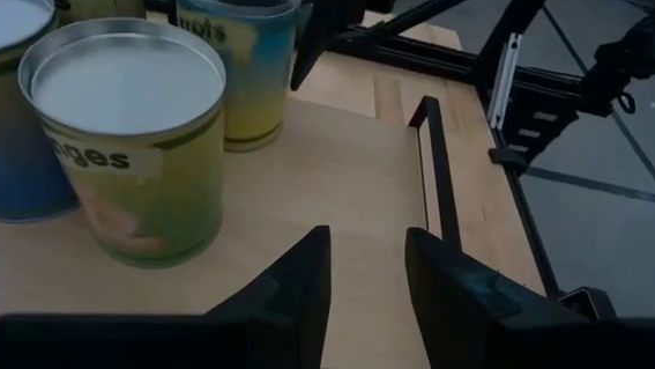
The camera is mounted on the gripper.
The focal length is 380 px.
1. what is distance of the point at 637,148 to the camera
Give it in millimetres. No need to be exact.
Roughly 2163mm
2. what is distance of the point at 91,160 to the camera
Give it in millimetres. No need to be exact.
Roughly 133mm
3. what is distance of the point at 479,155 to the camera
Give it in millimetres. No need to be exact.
Roughly 553mm
